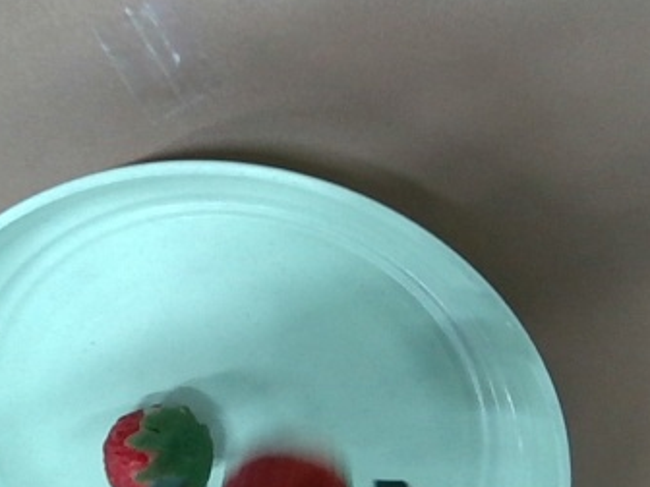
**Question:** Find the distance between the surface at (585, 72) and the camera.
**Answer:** Roughly 19.2 cm from the viewpoint.

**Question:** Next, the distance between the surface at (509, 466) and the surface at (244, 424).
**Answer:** Approximately 7.9 cm.

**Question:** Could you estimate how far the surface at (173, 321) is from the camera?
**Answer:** The camera is 21.8 cm from the surface at (173, 321).

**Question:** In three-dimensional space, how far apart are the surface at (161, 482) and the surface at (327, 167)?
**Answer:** Roughly 9.2 cm in a straight line.

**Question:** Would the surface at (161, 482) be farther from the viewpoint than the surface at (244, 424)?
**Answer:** No

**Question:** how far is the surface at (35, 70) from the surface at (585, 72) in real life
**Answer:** Straight line: 14.5 cm.

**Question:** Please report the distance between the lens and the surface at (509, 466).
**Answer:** About 21.6 cm.

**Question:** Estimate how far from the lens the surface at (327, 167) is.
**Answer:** The camera is 20.5 cm from the surface at (327, 167).

